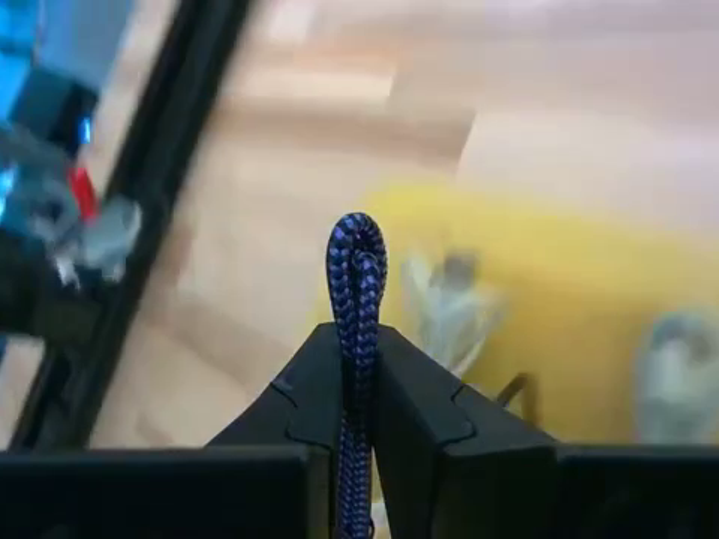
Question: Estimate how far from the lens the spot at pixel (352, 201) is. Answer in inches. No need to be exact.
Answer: 11 inches

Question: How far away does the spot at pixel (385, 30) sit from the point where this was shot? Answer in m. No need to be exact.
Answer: 0.29 metres

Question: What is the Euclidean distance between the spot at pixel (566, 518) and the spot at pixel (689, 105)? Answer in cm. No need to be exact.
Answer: 21 centimetres

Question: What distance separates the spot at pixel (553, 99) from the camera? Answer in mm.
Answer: 224 millimetres

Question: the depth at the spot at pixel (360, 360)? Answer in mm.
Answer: 89 millimetres

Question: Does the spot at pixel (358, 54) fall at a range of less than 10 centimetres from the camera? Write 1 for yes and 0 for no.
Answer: 0

